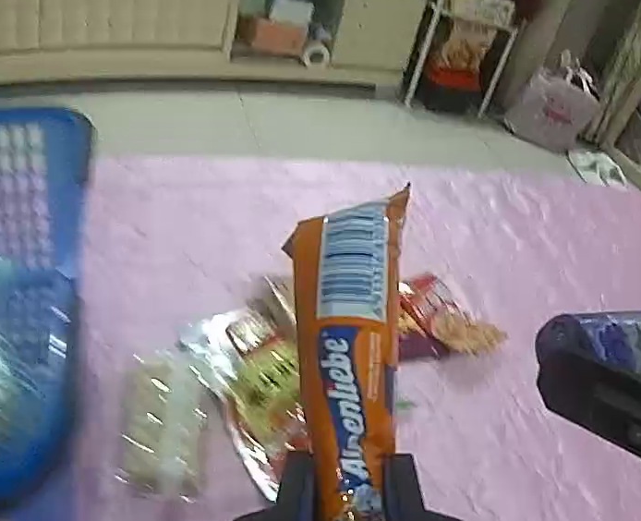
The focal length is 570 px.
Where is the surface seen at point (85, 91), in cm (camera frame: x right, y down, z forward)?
(-66.0, -48.5, 145.2)

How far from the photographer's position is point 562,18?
1638 mm

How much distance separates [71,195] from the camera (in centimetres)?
25.4

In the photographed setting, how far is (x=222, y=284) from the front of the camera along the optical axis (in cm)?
40.1

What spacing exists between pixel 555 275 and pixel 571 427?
0.587 ft

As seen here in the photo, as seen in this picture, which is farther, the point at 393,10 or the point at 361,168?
the point at 393,10

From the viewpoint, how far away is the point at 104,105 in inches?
55.80

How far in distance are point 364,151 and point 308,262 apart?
1392mm

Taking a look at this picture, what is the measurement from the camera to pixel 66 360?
18.0cm

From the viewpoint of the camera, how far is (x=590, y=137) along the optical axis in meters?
1.906

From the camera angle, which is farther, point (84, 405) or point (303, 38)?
point (303, 38)

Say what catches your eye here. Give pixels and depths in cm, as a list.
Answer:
- cracker pack [160, 430]: 28.6 cm
- pink table [568, 475]: 33.2 cm
- orange Alpenliebe candy pack [347, 364]: 11.6 cm

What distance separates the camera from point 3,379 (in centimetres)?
25.0

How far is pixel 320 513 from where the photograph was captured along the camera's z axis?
0.103 m

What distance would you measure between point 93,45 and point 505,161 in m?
1.256

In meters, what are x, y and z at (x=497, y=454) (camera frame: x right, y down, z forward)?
(0.114, 0.123, 0.336)

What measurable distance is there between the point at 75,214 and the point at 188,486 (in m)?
0.149

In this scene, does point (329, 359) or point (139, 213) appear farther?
point (139, 213)
